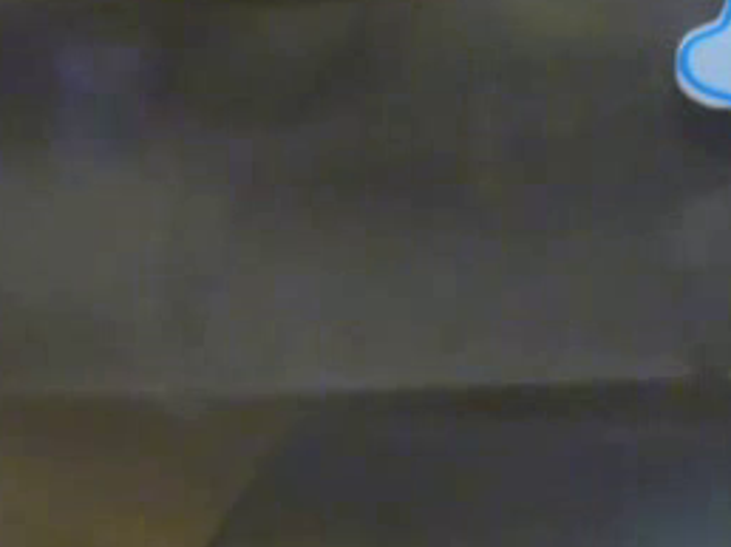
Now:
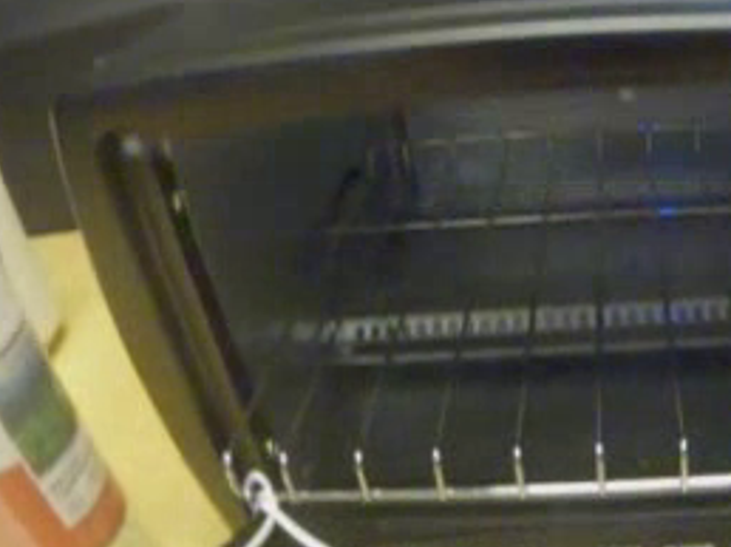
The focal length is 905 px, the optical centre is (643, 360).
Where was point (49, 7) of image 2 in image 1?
[22, 365]
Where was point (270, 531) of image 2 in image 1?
out of view
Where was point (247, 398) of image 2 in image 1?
out of view
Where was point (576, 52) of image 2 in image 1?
out of view
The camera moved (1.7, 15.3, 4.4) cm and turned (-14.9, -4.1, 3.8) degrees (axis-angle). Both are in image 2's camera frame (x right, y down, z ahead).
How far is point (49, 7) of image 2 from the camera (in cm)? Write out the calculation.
In image 1: (22, 365)
Lens distortion: too large to triangulate
Estimated depth ≈ 46.2 cm
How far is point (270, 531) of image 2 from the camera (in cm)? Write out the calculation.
In image 1: out of view, so can't triangulate
Estimated depth ≈ 28.2 cm
